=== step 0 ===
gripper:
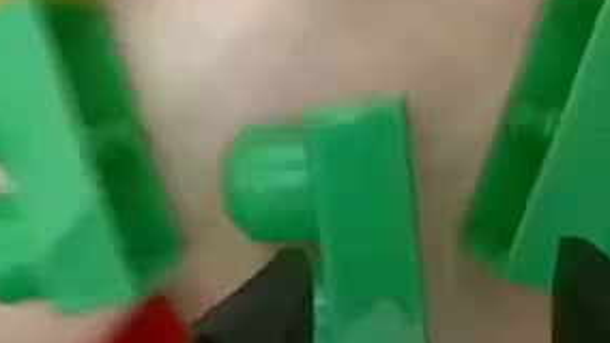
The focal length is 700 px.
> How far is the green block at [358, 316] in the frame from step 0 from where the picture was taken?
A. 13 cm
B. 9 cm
A. 13 cm
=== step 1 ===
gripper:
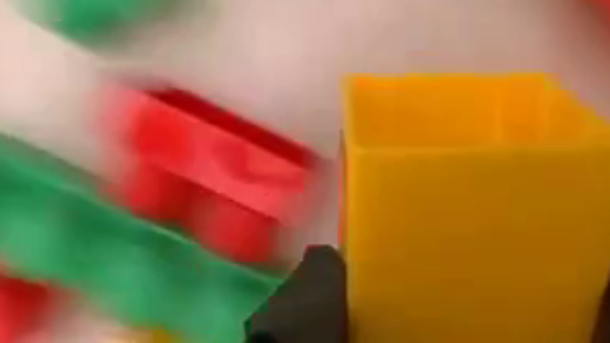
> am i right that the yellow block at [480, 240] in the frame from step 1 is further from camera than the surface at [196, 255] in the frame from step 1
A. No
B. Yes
A. No
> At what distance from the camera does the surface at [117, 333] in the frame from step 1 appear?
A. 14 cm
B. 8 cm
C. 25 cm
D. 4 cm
C. 25 cm
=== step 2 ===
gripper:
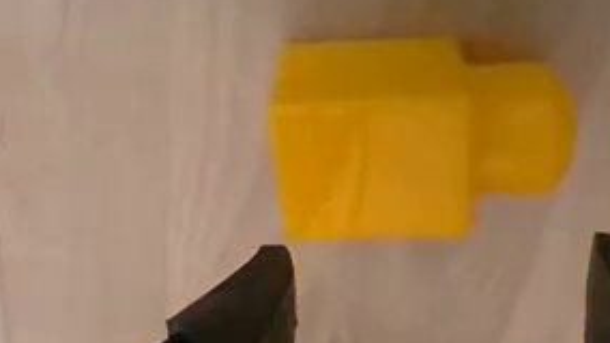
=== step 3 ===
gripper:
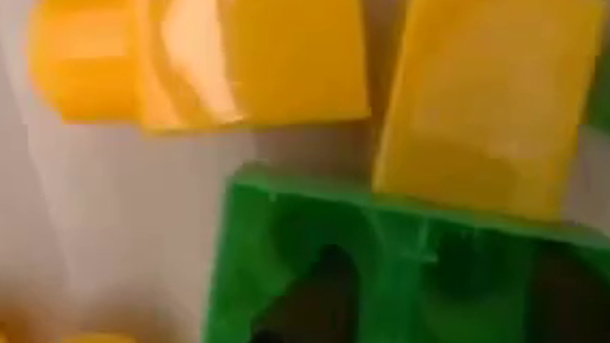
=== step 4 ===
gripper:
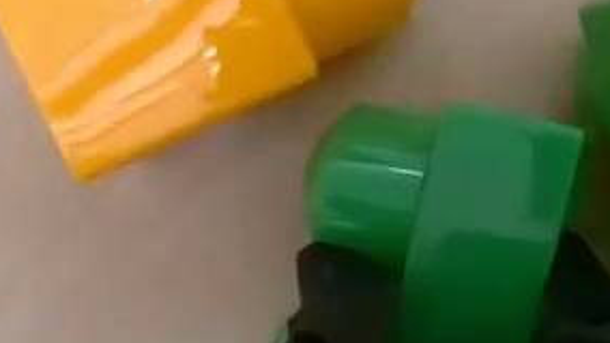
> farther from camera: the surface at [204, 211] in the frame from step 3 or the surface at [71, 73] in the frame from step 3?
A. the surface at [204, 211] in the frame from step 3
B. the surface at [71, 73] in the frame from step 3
A. the surface at [204, 211] in the frame from step 3
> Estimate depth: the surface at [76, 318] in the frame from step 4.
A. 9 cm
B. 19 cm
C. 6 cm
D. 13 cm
D. 13 cm
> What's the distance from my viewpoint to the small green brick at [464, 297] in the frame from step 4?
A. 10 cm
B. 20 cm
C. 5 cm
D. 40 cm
A. 10 cm
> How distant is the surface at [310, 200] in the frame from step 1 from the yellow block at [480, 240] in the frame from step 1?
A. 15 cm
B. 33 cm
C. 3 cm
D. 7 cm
A. 15 cm
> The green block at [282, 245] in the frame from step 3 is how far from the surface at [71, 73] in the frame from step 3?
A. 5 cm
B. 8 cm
A. 5 cm
